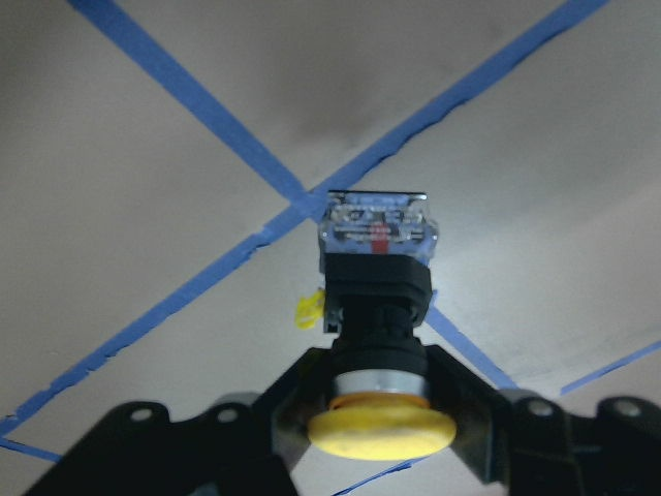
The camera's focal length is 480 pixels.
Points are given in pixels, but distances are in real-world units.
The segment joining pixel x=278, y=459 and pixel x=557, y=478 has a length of 50 mm.
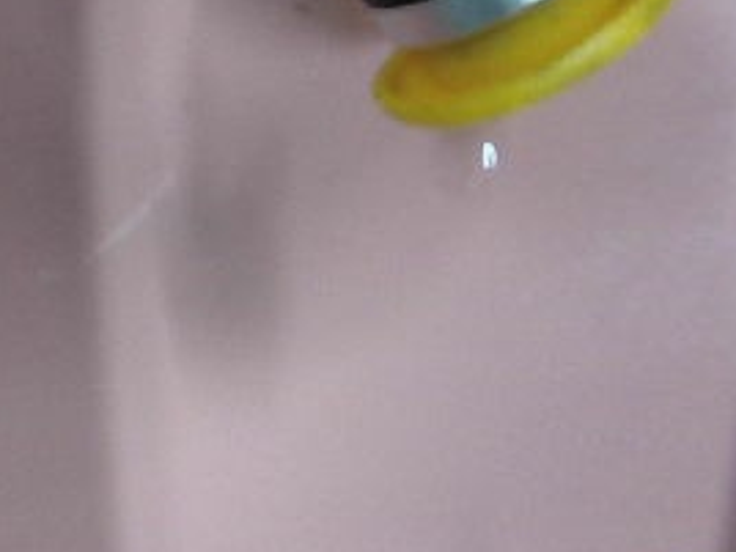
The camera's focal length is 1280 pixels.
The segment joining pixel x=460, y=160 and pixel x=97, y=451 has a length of 70 mm.
